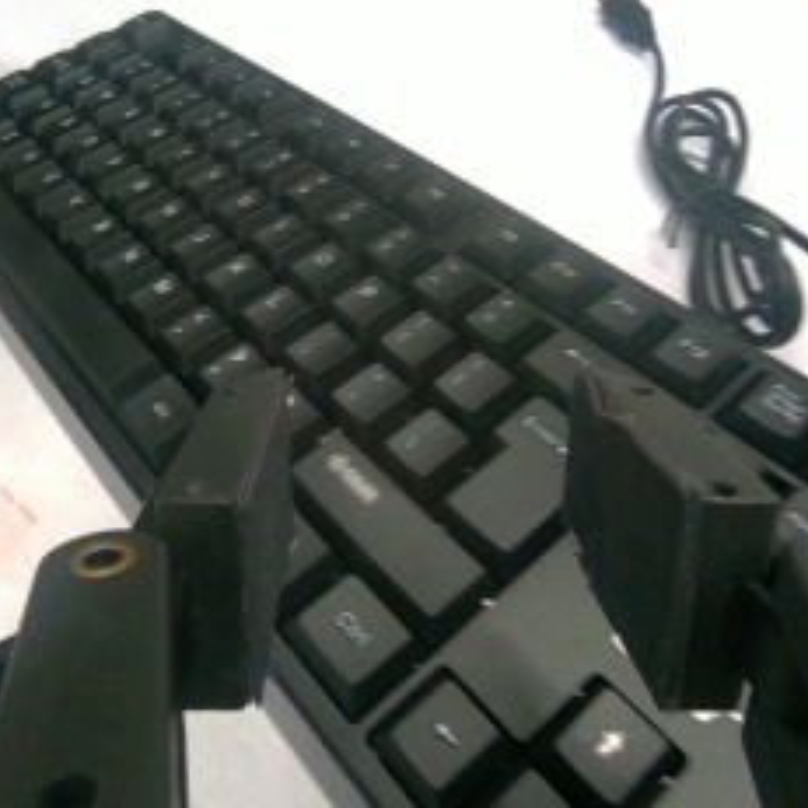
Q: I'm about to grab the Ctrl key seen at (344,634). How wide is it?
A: Maybe 2.0 cm.
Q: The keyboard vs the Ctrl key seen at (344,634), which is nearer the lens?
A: That would be the Ctrl key.
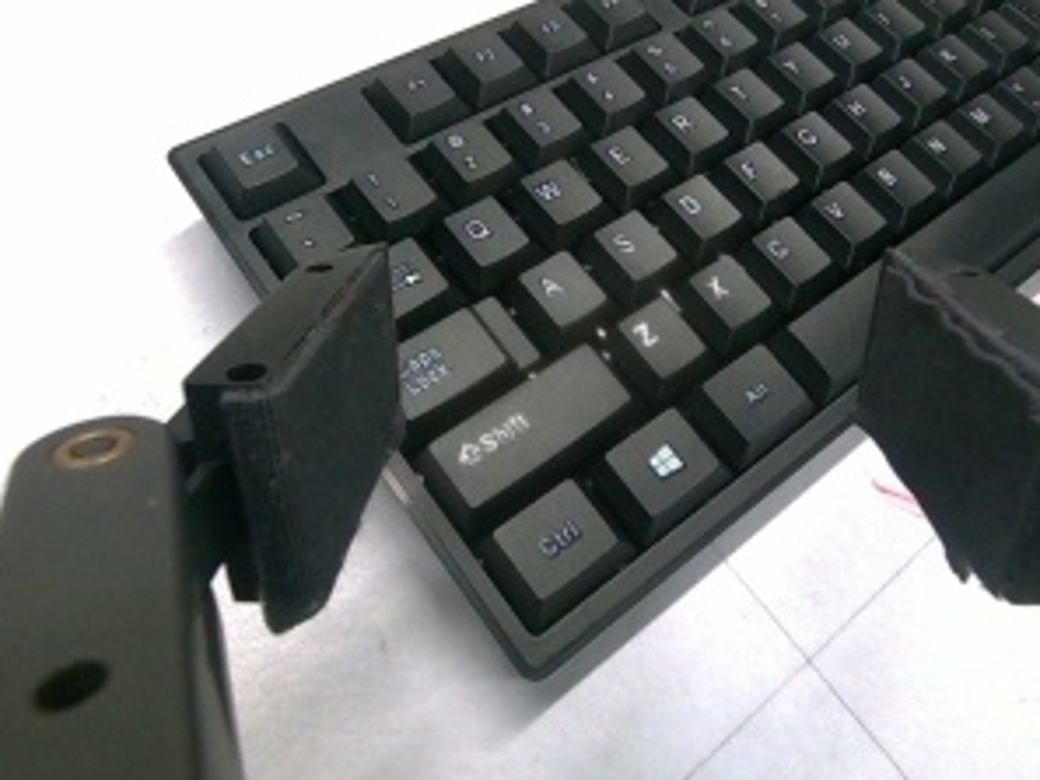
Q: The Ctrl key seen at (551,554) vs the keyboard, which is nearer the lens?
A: That would be the Ctrl key.
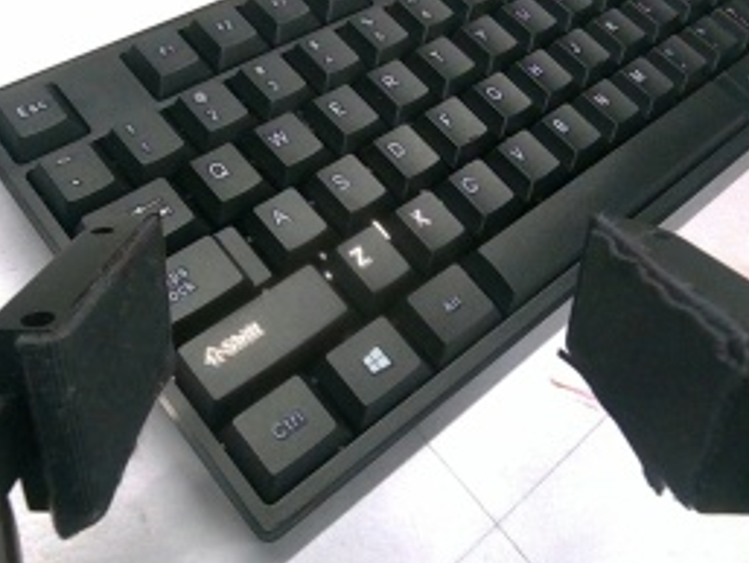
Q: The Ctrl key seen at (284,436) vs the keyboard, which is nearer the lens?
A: That would be the Ctrl key.
